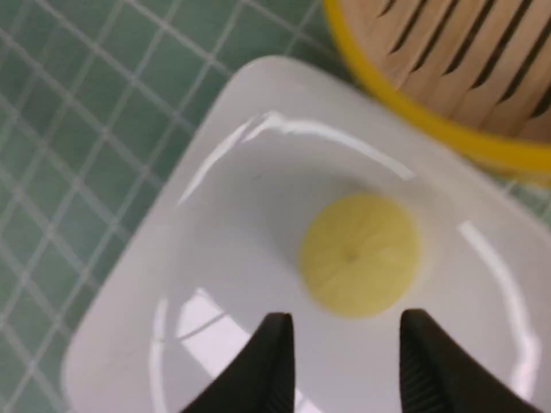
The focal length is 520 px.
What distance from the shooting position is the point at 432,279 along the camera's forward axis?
0.785 ft

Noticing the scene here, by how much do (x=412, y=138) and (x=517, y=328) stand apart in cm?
9.6

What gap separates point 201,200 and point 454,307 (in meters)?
0.156

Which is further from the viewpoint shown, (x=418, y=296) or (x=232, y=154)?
(x=232, y=154)

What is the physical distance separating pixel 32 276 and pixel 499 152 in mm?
361

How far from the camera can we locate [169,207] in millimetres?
316

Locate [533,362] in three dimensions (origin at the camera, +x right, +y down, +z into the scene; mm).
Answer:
(110, 66, 212)

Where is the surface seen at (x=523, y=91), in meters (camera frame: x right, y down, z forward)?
(0.105, -0.049, 0.214)

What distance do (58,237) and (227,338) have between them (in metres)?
0.175

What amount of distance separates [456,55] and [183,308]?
209 millimetres

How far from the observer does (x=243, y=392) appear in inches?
3.22

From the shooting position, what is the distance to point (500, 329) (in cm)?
22.2

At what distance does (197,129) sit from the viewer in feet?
1.124

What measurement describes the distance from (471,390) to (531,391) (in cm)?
16.3

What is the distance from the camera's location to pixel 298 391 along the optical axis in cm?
27.5

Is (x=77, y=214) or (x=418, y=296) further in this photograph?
(x=77, y=214)

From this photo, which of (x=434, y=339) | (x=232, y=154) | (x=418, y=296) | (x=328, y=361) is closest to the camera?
(x=434, y=339)

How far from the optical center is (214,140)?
0.982ft

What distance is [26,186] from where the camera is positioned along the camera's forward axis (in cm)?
43.1

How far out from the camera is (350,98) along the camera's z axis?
0.847ft

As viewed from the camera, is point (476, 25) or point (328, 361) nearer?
point (476, 25)

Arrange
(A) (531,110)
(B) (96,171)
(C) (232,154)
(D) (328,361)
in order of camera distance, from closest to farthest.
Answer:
(A) (531,110) → (D) (328,361) → (C) (232,154) → (B) (96,171)

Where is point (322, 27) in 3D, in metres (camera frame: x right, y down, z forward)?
(0.027, -0.103, 0.300)
